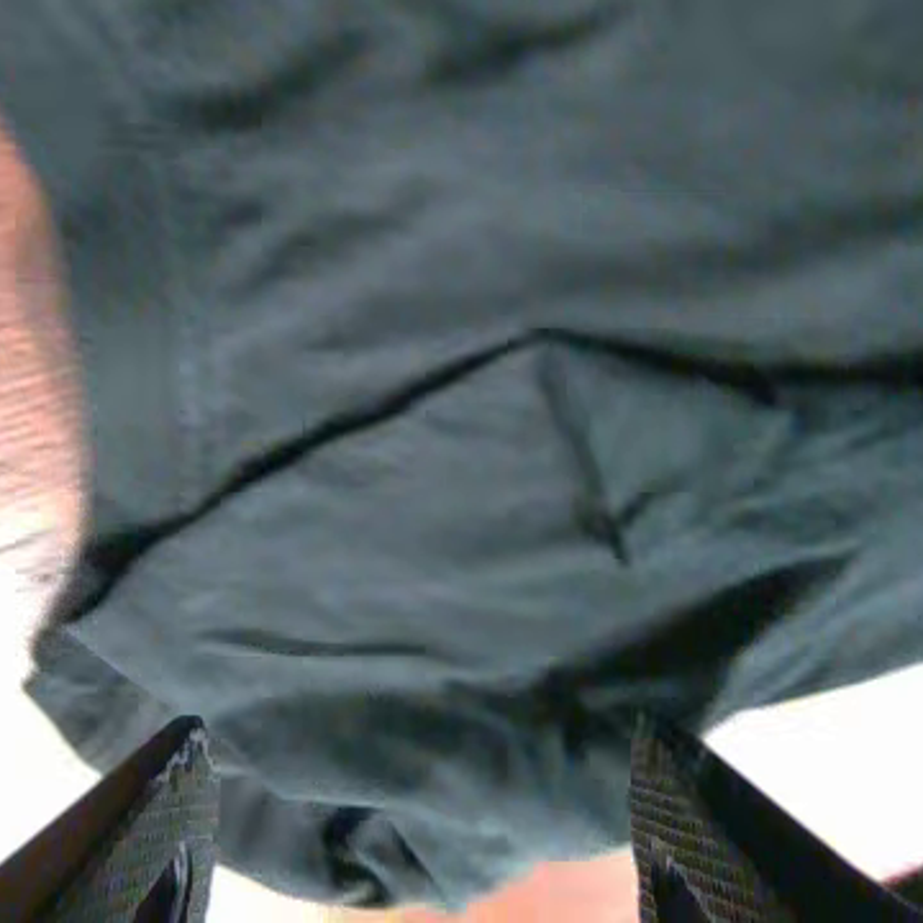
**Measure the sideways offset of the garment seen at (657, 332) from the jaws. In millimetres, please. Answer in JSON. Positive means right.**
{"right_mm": 53}

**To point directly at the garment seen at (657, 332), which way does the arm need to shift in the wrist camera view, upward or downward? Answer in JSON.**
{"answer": "up"}

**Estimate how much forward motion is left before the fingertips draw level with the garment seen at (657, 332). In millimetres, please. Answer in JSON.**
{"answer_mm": 116}

